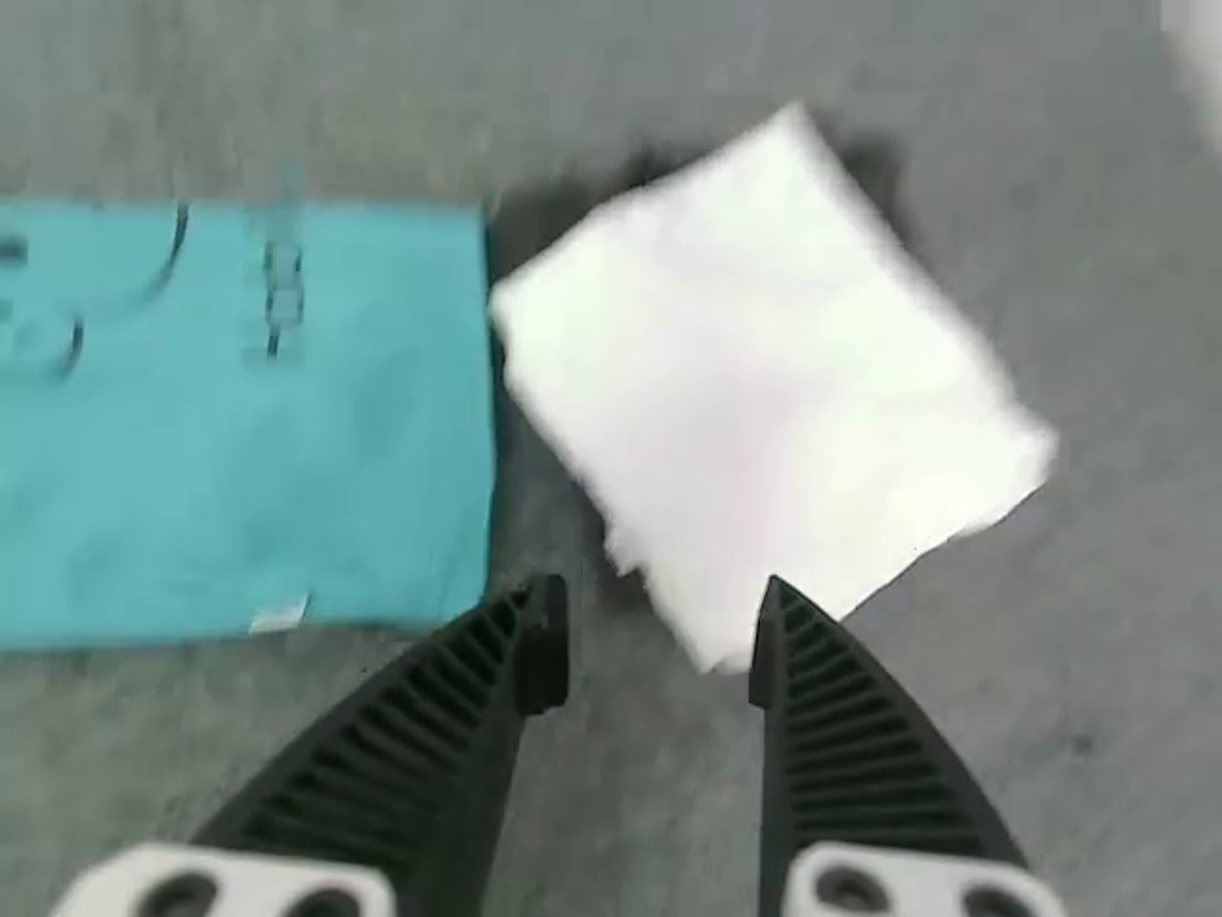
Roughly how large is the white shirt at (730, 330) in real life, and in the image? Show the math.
True size ≈ 15.4 cm
Edge pixels: (642, 188), (887, 583)
Apparent size = √((887 - 642)² + (583 - 188)²) = 465 px
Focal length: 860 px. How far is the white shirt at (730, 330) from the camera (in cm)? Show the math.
Distance from the camera = focal length × true size / apparent size = 860 × 15.4 / 465 = 28.5 cm
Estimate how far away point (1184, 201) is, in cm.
37.9
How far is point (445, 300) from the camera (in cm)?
30.2
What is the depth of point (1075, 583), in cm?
33.2
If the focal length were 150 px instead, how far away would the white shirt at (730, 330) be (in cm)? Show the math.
Distance from the camera = focal length × true size / apparent size = 150 × 15.4 / 465 = 5.0 cm
